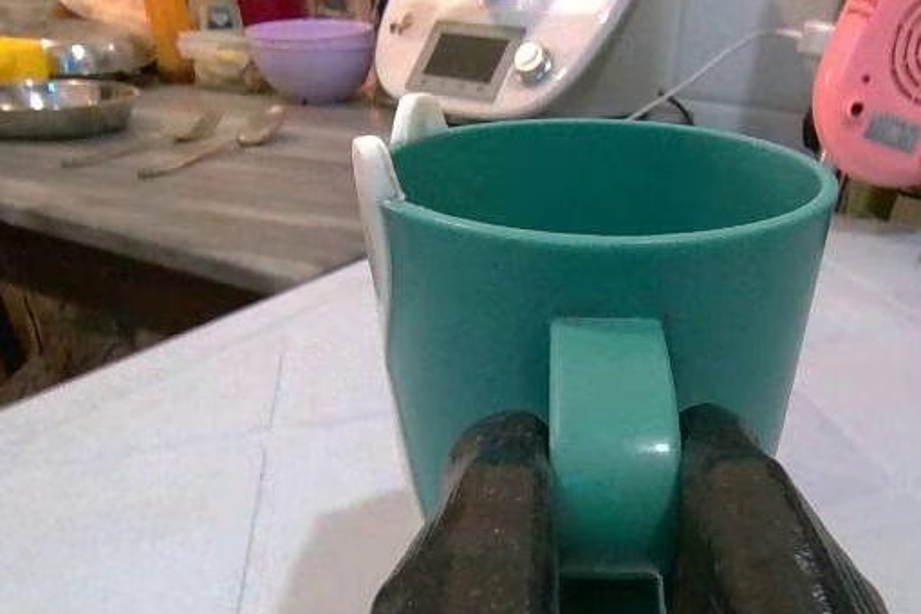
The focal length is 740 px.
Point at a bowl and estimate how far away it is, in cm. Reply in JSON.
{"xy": [316, 58], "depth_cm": 83.0}
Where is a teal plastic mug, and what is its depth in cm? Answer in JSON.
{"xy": [596, 275], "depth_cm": 9.5}
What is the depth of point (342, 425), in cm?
27.6
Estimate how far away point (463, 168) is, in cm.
16.3
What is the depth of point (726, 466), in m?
0.078
